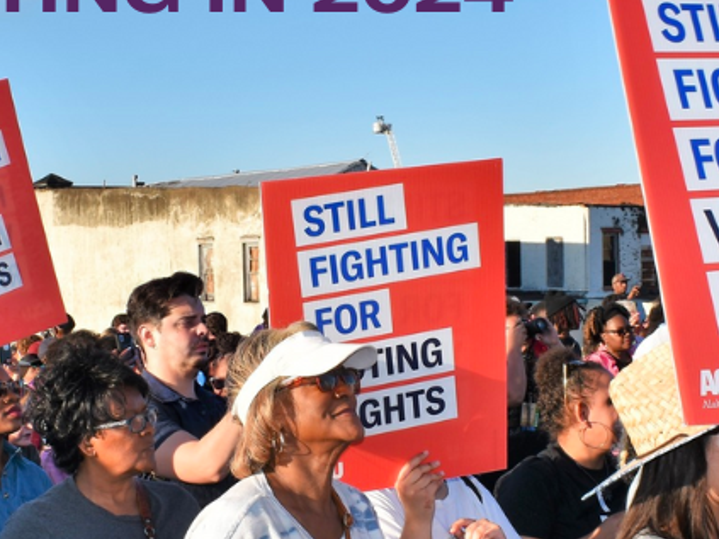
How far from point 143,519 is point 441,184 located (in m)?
1.67

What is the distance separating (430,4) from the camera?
5.91 metres

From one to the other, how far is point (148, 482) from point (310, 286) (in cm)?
97

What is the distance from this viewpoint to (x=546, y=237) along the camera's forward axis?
40519 mm

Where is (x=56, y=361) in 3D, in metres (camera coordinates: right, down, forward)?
(-0.93, 0.28, 4.42)

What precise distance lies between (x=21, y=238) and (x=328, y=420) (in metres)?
3.87

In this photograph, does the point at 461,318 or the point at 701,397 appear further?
the point at 461,318

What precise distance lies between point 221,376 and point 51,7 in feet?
8.92

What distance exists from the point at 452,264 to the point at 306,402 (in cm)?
166

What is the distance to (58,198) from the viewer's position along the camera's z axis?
4188cm

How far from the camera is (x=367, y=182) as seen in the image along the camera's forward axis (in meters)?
5.19

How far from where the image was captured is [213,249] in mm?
38496

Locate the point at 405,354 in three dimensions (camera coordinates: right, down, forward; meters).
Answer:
(0.15, 0.29, 5.03)

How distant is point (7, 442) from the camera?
5422 millimetres

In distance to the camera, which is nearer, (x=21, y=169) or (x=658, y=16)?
(x=658, y=16)

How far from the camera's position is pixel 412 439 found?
4.83 meters

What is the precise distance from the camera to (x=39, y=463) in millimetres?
6096

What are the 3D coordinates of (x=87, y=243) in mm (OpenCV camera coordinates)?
(-7808, -724, 41454)

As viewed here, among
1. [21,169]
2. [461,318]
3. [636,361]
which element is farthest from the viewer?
[21,169]

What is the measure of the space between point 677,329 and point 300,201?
1670 millimetres

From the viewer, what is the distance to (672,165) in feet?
13.4

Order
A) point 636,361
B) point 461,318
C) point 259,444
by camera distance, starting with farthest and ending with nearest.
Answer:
point 461,318
point 636,361
point 259,444

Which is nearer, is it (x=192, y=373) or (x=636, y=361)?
(x=636, y=361)
